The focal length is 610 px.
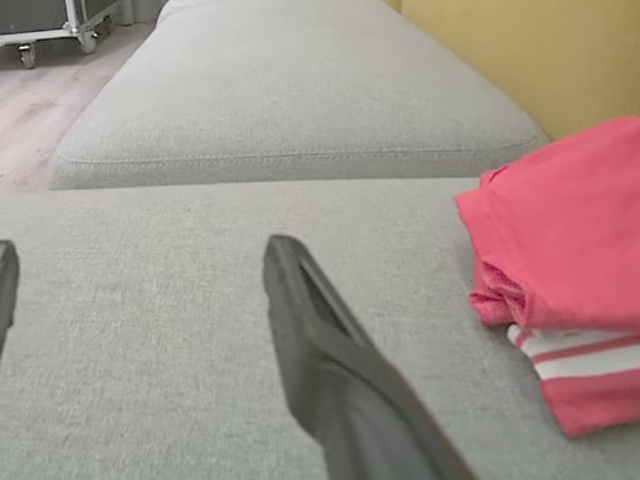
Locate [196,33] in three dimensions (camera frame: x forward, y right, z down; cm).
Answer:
(106.7, -21.3, -37.1)

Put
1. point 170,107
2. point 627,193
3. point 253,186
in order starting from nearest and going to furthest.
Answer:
point 627,193 → point 253,186 → point 170,107

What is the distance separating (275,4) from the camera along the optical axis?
4.344 feet

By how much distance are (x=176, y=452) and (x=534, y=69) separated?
0.696 metres

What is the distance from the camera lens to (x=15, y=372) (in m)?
0.255

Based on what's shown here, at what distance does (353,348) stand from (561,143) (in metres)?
0.322

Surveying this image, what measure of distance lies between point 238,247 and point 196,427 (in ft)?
0.465

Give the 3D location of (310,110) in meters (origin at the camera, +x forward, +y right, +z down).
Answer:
(0.691, -0.011, -0.143)

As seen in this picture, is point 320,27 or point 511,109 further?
point 320,27

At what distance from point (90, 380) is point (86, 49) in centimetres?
281.0

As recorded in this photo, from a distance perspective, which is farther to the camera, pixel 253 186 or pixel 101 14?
pixel 101 14

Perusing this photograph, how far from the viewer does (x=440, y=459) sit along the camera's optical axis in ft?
0.242

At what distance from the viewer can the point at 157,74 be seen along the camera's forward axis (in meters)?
0.835

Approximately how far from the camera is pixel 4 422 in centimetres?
23.0

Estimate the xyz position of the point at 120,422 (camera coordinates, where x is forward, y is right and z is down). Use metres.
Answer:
(0.238, -0.079, 0.075)

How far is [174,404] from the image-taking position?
249 mm

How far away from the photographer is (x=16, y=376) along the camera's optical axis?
25.2cm

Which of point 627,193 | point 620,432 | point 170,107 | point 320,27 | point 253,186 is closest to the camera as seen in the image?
point 620,432

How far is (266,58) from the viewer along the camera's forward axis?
866 mm

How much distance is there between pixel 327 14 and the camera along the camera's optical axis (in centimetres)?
119.1

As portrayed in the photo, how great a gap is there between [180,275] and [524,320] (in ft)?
0.538

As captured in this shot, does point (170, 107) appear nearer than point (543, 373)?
No

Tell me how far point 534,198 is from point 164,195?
245mm
